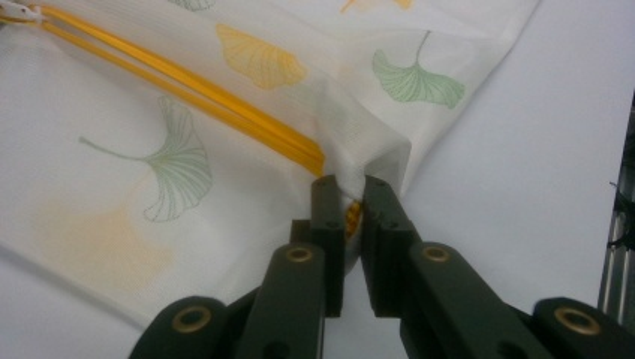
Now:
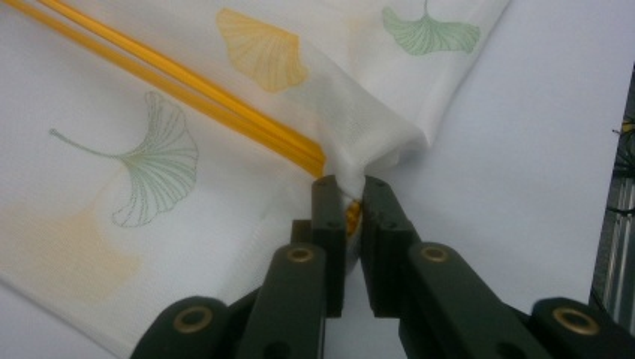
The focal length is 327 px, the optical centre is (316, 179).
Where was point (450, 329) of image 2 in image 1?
on the gripper
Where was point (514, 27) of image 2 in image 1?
[520, 81]
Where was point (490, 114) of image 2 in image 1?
[498, 163]
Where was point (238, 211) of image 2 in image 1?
[263, 243]
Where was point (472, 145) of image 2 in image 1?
[481, 192]
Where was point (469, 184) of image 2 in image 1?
[478, 229]
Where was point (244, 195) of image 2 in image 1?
[269, 227]
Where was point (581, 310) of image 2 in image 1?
on the gripper
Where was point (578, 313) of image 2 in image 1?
on the gripper
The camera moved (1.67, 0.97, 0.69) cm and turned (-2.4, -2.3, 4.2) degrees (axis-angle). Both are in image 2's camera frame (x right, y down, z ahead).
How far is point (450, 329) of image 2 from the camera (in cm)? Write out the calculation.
Match in image 1: it moves with the camera, so can't triangulate
Estimated depth ~ 5.0 cm
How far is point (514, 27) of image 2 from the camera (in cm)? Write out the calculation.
Match in image 1: (520, 81)
Lens distortion: small
Corrected for the turn = (520, 81) rotated by (2.4, 2.3, -4.2) degrees = (533, 47)
Shift in y = 47 - 27 = 20 px
Pixels from centre = 47 - 179 = -132 px
Depth = (focal length * move down - pixels from centre * move ahead) / shift = (327 * 0.97 - (-132) * 0.69) / 20 = (317.19 - (-91.08)) / 20 = 408.27 / 20 = 20.4 cm
